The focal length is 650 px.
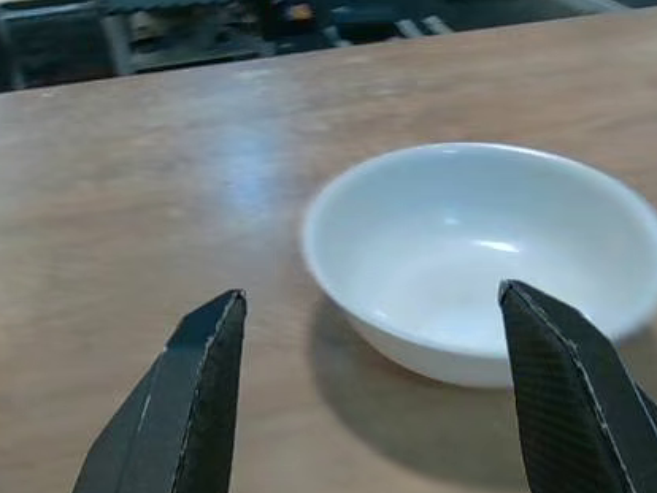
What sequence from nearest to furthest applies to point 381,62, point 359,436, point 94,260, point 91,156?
point 359,436 → point 94,260 → point 91,156 → point 381,62

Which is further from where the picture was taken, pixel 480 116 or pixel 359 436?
pixel 480 116

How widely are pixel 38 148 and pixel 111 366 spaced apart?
238 millimetres

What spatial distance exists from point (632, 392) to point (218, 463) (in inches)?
2.04

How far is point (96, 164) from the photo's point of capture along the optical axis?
0.431 m

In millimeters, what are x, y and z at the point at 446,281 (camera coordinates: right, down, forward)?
(55, 16, 305)

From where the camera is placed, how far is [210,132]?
462 millimetres

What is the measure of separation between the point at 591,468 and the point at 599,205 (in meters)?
0.238

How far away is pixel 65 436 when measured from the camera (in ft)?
0.841

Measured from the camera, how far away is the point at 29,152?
0.449 metres

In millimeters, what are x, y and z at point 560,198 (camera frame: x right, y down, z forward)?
(109, -22, 303)

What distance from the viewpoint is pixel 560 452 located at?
0.269 feet

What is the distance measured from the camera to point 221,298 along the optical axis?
0.101m

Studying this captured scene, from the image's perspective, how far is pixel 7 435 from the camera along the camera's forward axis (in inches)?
10.16

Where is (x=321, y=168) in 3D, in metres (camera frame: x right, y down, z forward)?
(-0.005, -0.050, 0.412)

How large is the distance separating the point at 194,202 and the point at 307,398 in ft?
0.549

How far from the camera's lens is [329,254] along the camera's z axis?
0.286 meters

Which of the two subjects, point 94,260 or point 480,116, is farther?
point 480,116

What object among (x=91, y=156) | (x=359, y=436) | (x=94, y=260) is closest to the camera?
(x=359, y=436)

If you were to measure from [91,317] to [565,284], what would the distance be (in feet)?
0.723

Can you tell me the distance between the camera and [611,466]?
0.070m

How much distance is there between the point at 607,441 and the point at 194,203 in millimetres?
336
